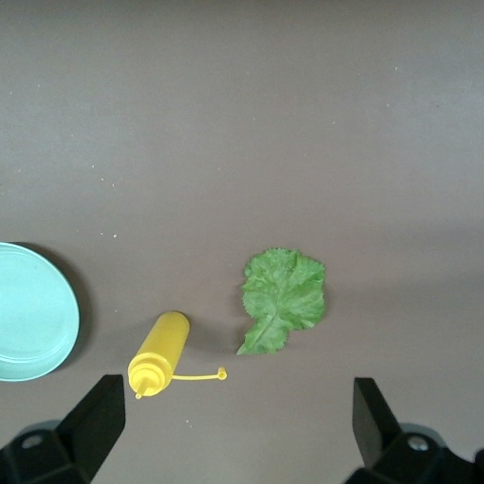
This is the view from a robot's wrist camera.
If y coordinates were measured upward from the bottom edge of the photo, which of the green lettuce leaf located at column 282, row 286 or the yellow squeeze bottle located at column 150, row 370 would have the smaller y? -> the yellow squeeze bottle
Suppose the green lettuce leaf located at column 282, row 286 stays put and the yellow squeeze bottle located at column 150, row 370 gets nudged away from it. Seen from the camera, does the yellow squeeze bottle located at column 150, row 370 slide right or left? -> left
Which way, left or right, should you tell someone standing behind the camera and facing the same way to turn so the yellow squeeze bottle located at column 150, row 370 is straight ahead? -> left
